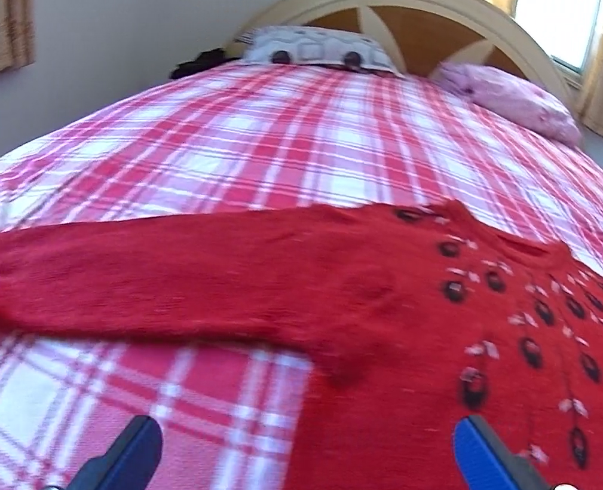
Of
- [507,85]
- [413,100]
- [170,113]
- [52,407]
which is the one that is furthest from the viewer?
[507,85]

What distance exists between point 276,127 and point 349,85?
0.574 m

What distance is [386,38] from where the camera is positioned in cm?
154.0

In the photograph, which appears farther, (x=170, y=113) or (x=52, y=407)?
(x=170, y=113)

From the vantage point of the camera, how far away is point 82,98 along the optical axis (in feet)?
4.420

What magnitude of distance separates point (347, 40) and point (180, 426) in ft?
4.780

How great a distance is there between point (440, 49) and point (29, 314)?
1.847 meters

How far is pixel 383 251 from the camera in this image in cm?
28.3

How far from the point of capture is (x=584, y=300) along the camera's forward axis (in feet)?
0.908

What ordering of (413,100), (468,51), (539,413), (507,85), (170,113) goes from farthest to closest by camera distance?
(468,51)
(507,85)
(413,100)
(170,113)
(539,413)

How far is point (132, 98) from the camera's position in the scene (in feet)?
2.293

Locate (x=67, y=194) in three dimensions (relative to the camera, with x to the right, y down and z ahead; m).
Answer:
(-0.240, -0.064, 0.323)

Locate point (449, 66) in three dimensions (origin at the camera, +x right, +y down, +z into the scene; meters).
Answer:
(0.639, -0.827, 1.401)

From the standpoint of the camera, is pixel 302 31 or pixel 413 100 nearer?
pixel 413 100

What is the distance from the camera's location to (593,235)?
44.3cm

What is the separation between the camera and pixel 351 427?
0.156 m

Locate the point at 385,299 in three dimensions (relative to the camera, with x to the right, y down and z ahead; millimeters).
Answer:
(56, 35, 235)

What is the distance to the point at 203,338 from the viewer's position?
7.77 inches

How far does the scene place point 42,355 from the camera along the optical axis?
172 millimetres

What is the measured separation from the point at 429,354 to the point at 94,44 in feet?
5.962

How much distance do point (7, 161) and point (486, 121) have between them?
1.151 metres

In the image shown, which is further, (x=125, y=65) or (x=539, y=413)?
(x=125, y=65)

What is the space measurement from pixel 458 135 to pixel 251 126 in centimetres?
45.1
